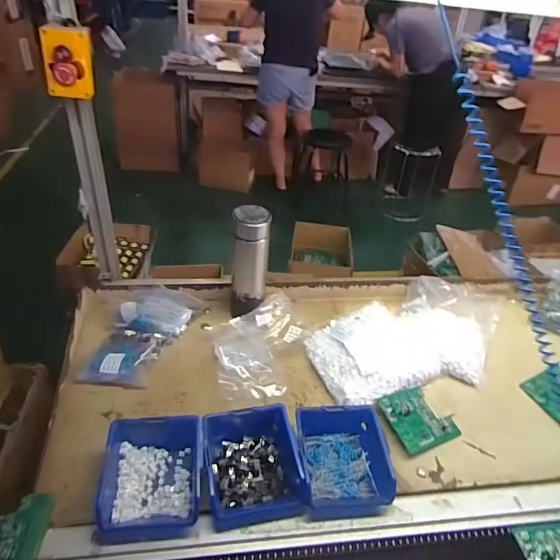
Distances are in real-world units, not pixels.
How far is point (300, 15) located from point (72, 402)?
216.0 centimetres

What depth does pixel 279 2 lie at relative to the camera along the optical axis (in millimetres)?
2193

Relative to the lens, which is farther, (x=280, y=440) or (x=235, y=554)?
(x=280, y=440)

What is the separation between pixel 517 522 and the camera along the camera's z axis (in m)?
0.589

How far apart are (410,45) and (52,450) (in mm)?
2516

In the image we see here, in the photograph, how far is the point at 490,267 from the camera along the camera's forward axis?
1.789 m

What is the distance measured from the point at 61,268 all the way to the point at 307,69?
1667mm

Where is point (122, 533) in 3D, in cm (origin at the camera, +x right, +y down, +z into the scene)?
(-18.4, 29.8, 52.2)

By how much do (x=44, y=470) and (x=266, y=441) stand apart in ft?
0.995

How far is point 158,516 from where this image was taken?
1.813ft

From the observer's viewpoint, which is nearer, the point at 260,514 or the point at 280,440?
the point at 260,514

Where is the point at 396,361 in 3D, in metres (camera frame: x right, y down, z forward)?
(0.199, 0.139, 0.755)

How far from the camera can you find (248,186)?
2881mm

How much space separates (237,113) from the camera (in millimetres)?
2797

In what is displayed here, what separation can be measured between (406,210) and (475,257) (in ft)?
3.398

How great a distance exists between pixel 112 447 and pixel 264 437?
208 millimetres

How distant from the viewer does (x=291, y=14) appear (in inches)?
86.31

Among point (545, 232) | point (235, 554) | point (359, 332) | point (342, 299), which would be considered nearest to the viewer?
point (235, 554)

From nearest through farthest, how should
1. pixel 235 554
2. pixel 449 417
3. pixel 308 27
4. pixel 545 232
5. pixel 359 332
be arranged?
pixel 235 554 < pixel 449 417 < pixel 359 332 < pixel 545 232 < pixel 308 27

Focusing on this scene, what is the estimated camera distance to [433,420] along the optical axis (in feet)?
2.287

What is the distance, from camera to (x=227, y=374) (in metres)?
0.719

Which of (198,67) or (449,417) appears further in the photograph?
(198,67)

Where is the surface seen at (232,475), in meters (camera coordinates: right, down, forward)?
(-0.065, 0.266, 0.603)
